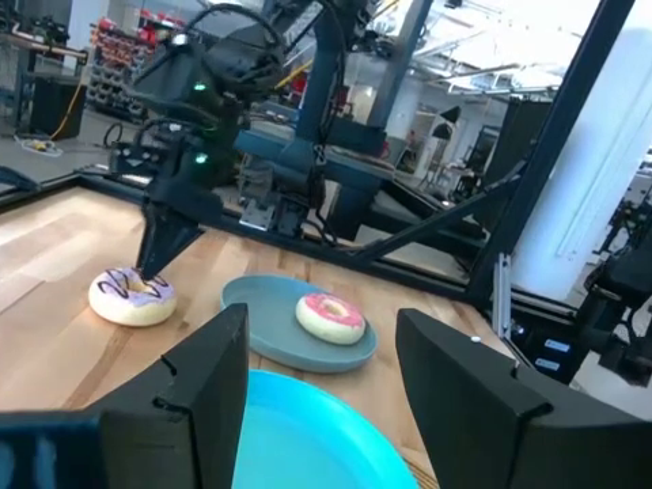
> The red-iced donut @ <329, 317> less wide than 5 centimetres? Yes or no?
No.
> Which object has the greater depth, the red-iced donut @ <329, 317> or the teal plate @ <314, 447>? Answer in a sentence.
The red-iced donut sits farther back.
